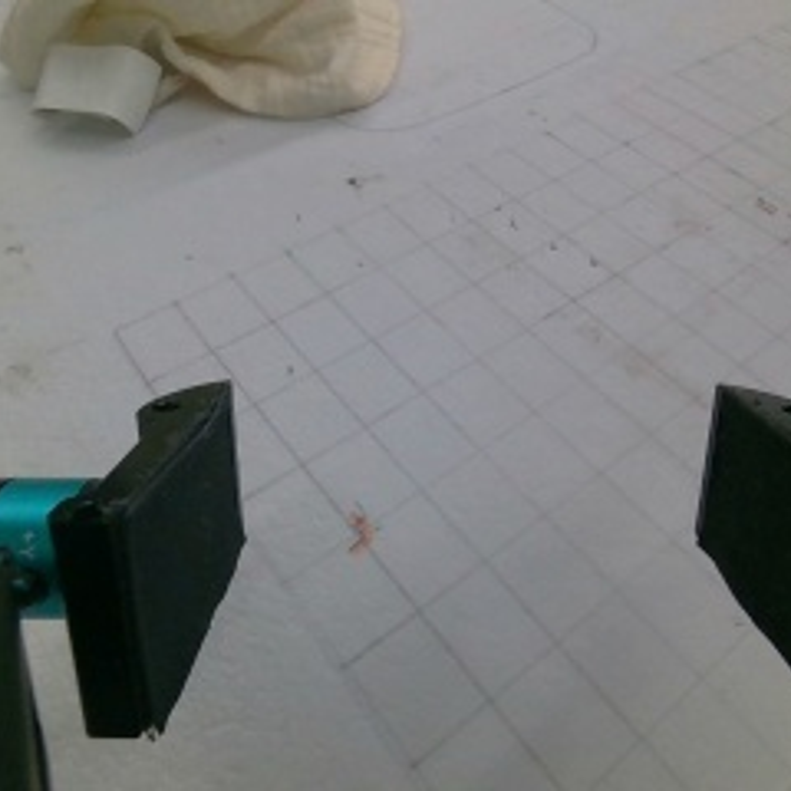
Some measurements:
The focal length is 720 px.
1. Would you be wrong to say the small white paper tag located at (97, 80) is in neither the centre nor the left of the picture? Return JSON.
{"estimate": "yes"}
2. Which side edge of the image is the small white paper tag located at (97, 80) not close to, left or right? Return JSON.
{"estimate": "right"}
